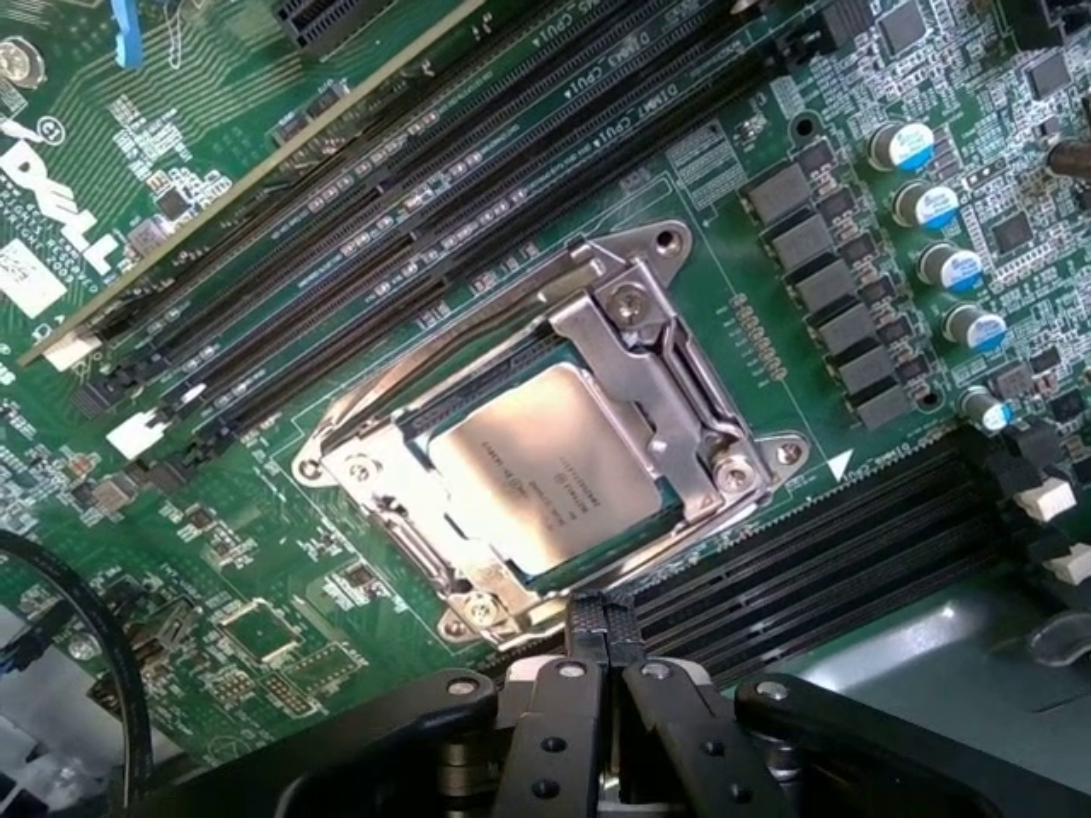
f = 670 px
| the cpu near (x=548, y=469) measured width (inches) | 1.7 |
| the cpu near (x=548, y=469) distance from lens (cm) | 14.4 |
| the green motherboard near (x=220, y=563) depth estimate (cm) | 16.6 |
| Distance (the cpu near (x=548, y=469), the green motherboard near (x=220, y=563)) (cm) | 8.8 |
